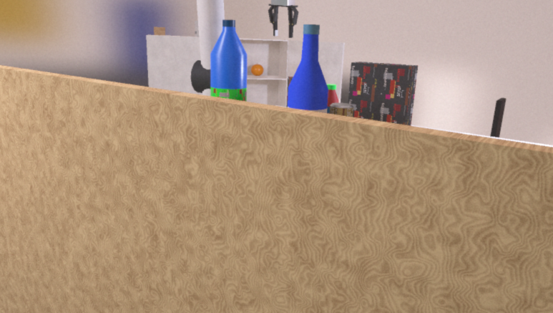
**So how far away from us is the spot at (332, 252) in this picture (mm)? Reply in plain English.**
Around 362 mm.

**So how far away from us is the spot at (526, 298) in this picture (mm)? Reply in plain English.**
Somewhere near 279 mm.

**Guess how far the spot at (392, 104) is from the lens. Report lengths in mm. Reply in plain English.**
I'd say 1024 mm.

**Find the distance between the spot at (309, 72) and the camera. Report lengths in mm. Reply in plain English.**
I'd say 778 mm.

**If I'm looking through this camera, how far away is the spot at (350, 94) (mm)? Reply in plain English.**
It's roughly 1073 mm from the lens.

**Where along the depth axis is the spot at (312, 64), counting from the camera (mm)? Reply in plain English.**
About 781 mm from the camera.

